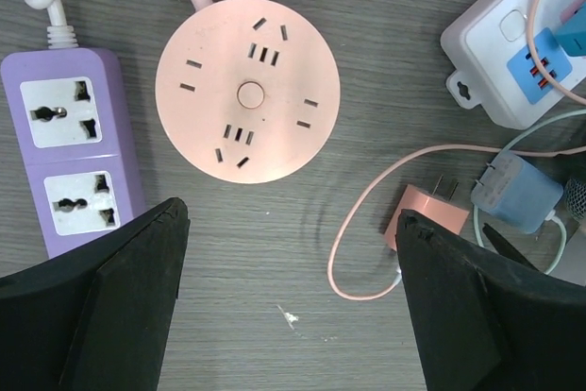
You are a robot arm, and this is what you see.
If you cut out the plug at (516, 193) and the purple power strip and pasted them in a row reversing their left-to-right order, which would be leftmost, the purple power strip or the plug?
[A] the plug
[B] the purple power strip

[A] the plug

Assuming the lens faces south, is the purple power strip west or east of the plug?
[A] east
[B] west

[A] east

